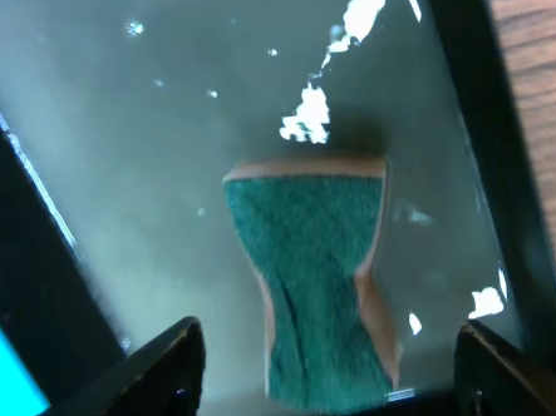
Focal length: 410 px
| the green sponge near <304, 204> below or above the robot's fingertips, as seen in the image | above |
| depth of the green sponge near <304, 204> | 131 mm |
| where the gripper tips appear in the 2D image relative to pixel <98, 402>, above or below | above |
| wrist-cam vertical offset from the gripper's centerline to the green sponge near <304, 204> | 13 mm up |
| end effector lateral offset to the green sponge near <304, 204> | 8 mm left |
